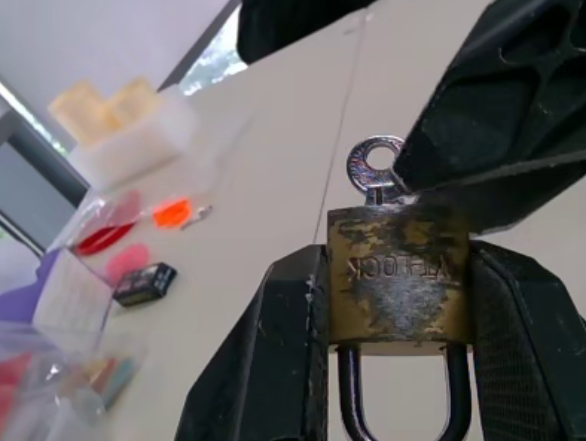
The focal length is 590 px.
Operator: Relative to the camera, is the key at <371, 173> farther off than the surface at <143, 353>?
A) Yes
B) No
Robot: B) No
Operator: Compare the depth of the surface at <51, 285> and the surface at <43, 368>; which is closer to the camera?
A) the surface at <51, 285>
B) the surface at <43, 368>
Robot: B) the surface at <43, 368>
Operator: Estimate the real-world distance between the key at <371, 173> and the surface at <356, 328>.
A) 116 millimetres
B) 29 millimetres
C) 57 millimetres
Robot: B) 29 millimetres
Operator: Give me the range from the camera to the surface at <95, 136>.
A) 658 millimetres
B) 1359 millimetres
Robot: A) 658 millimetres
